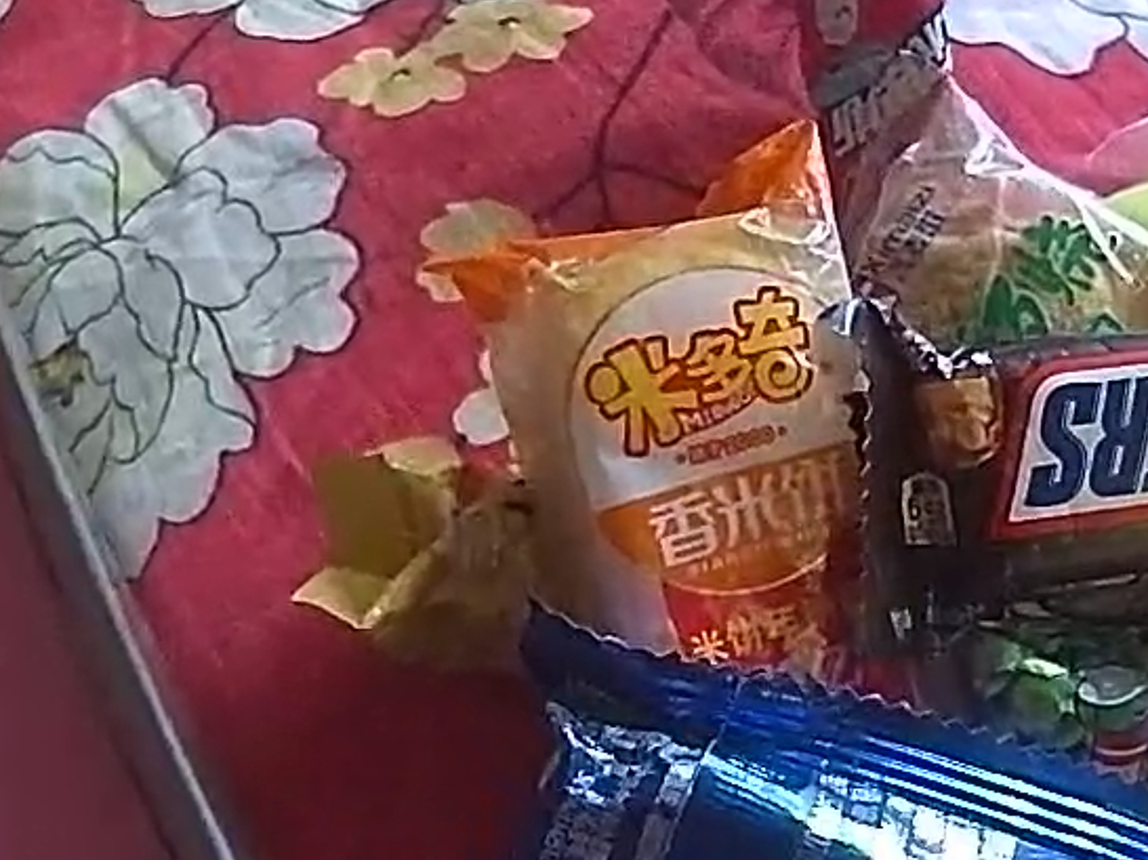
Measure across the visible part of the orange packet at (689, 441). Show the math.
Physical span: about 3.9 cm
Endpoints: (532, 496), (854, 385)
Span in the image = sqrt((854 - 532)^2 + (496 - 385)^2) = 341 px
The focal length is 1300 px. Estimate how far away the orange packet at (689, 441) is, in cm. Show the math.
Depth = focal length * physical span / span in the image = 1300 * 3.9 / 341 = 14.9 cm
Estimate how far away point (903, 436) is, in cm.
14.1
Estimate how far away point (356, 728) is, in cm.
17.4
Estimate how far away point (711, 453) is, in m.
0.144
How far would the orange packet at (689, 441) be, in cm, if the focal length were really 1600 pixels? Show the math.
Depth = focal length * physical span / span in the image = 1600 * 3.9 / 341 = 18.3 cm
